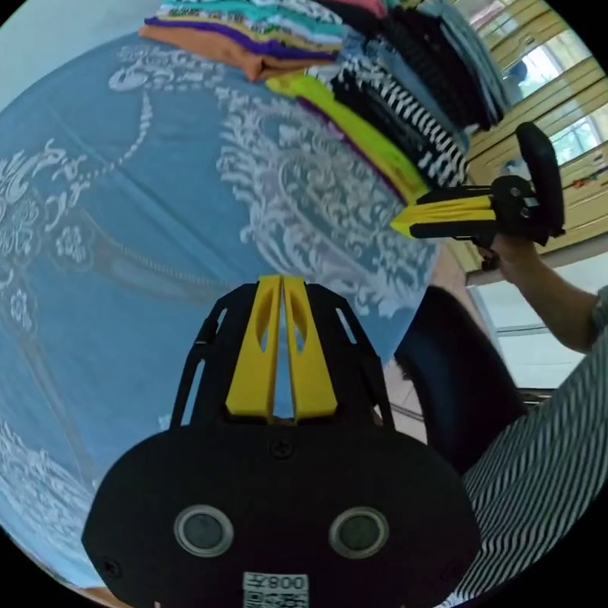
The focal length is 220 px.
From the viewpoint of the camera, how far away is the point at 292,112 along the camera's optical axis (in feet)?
1.501

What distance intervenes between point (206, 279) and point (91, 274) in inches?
8.17

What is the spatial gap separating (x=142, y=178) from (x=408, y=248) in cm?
62.0

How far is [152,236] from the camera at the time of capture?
30.4 cm

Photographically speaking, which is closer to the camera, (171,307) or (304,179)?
(171,307)

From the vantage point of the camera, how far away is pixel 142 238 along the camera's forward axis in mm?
295

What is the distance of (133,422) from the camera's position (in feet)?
0.799

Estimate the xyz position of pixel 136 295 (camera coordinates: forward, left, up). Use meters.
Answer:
(0.282, 0.270, 0.009)

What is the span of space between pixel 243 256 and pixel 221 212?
96 mm

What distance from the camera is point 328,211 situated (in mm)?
457

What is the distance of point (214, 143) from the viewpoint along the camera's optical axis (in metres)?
0.361

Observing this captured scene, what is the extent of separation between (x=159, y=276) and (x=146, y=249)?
0.056 metres

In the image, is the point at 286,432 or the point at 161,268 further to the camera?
the point at 161,268

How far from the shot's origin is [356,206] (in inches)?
19.34

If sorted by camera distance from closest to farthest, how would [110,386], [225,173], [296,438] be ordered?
[296,438]
[110,386]
[225,173]

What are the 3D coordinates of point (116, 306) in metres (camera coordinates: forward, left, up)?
(0.263, 0.299, -0.010)

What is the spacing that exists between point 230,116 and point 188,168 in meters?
0.197

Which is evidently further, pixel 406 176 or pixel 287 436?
pixel 406 176

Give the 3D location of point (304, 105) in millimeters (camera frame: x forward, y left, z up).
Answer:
(461, -19, 571)

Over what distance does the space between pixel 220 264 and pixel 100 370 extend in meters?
0.275

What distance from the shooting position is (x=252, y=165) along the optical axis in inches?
15.61

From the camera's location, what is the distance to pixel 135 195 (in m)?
0.287

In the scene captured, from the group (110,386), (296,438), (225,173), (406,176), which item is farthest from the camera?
(406,176)
